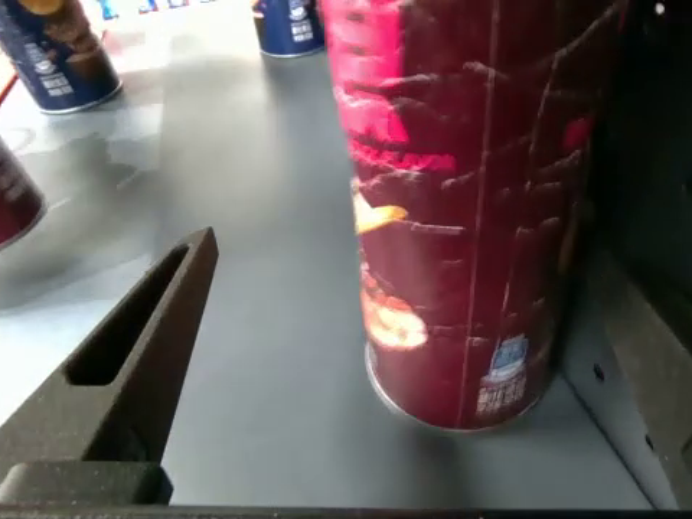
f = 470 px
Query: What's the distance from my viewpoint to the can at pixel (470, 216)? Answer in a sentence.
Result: The z-distance from the camera to the can at pixel (470, 216) is 4.0 in.
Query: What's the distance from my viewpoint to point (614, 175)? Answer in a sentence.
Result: The z-distance from the camera to point (614, 175) is 4.5 in.
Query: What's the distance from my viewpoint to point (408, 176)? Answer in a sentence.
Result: The z-distance from the camera to point (408, 176) is 3.8 in.
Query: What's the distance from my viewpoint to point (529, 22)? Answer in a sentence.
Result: The z-distance from the camera to point (529, 22) is 2.9 in.
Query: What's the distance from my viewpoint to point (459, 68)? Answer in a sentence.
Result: The z-distance from the camera to point (459, 68) is 3.1 in.
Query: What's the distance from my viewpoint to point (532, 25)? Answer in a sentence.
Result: The z-distance from the camera to point (532, 25) is 2.9 in.
